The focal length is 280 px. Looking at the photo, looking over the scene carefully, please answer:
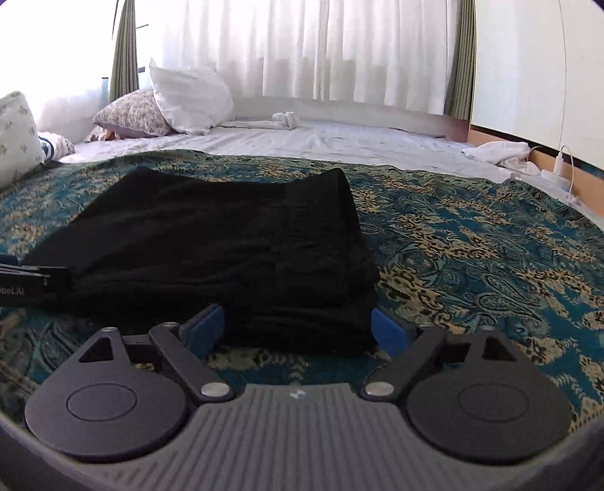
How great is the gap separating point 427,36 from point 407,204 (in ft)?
5.445

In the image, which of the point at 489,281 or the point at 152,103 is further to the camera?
the point at 152,103

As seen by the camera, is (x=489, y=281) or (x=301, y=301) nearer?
(x=301, y=301)

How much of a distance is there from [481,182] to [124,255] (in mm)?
701

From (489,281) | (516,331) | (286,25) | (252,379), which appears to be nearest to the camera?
(252,379)

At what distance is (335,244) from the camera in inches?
8.91

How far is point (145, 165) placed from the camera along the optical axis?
0.551 meters

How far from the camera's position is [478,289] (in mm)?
211

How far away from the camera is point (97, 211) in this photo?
10.79 inches

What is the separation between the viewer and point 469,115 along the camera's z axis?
136.4 cm

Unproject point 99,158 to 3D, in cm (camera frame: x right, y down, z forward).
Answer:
(-62.7, -25.7, 69.3)

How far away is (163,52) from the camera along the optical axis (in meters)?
1.431

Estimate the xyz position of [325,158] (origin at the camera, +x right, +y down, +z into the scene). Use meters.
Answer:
(0.064, -0.200, 0.663)

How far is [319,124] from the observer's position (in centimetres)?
149.1

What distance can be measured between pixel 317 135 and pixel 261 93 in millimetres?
771

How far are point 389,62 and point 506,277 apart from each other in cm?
168.5

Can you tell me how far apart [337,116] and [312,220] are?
61.89 inches

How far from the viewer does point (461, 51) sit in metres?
1.255

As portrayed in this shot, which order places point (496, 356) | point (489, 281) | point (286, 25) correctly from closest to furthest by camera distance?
1. point (496, 356)
2. point (489, 281)
3. point (286, 25)

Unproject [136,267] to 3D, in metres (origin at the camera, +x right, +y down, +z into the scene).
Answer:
(-0.123, 0.020, 0.186)

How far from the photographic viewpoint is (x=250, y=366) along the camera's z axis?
14.8cm

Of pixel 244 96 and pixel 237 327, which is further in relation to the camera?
pixel 244 96

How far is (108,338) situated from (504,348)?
12.7 centimetres
